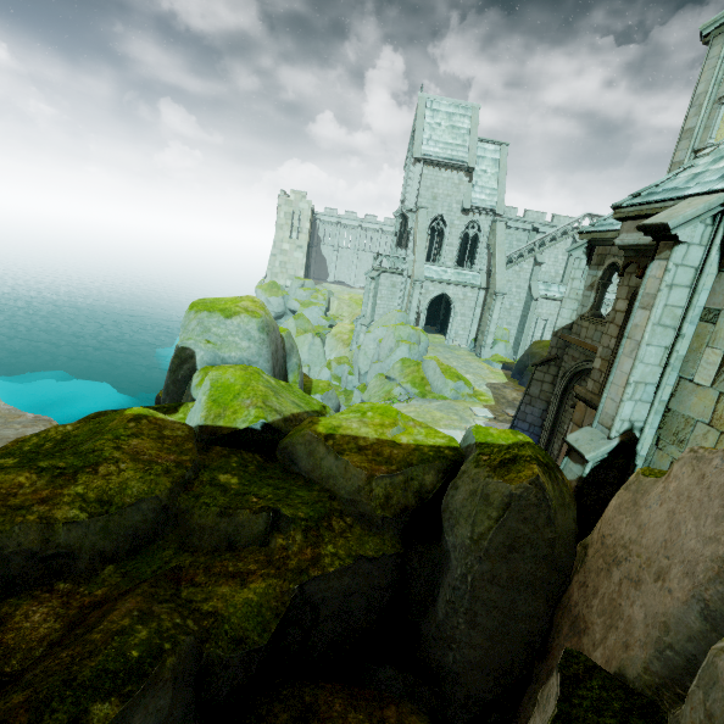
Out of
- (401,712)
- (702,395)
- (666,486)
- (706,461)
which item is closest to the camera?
(706,461)

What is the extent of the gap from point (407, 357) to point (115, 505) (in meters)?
23.5

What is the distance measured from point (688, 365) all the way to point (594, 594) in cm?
489

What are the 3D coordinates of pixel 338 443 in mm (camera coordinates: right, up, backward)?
(-352, -1193, -5771)

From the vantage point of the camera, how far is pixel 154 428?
18.5ft

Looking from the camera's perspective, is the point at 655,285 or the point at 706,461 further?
the point at 655,285

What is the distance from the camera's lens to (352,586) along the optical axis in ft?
15.1

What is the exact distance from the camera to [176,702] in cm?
306

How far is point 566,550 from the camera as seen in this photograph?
4.48m

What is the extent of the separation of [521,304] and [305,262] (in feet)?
106

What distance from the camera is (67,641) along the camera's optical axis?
124 inches

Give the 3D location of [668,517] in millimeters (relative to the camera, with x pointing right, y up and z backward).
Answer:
(2734, -1382, -3476)

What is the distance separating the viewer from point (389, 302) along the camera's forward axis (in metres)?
37.3

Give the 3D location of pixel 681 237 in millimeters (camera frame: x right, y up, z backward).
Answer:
(5255, 2059, -6411)

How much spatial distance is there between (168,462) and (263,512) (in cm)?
146

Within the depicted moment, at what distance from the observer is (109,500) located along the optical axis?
169 inches

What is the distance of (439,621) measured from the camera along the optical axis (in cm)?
456

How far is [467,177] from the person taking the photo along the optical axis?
34252mm

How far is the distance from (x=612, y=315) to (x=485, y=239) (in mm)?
29241

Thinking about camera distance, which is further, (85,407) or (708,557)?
(85,407)

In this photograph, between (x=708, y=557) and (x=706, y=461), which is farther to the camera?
(x=706, y=461)

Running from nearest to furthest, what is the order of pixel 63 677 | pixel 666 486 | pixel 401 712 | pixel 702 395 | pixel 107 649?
pixel 63 677 < pixel 107 649 < pixel 666 486 < pixel 401 712 < pixel 702 395

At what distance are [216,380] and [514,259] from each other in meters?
36.0
